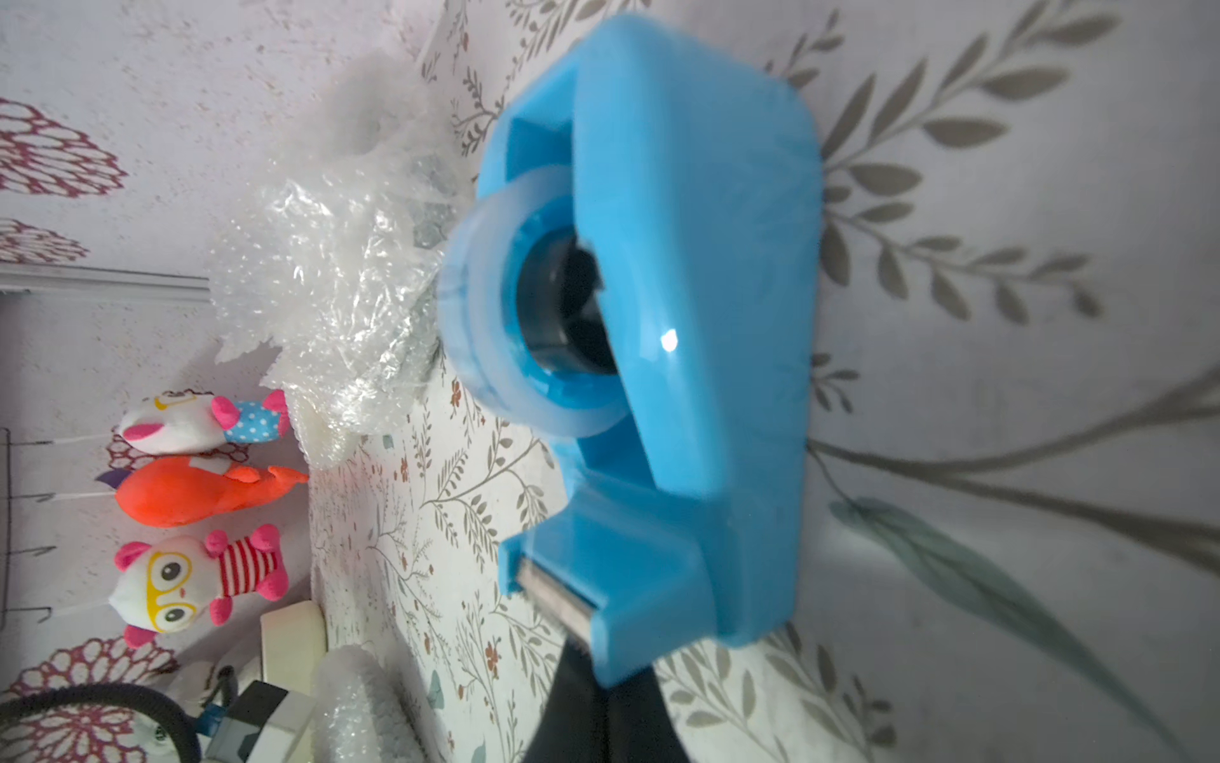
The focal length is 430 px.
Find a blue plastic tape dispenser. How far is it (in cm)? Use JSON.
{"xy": [629, 284], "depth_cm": 6.0}
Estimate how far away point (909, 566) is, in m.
0.07
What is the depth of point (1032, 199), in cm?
5.7
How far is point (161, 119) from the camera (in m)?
0.35
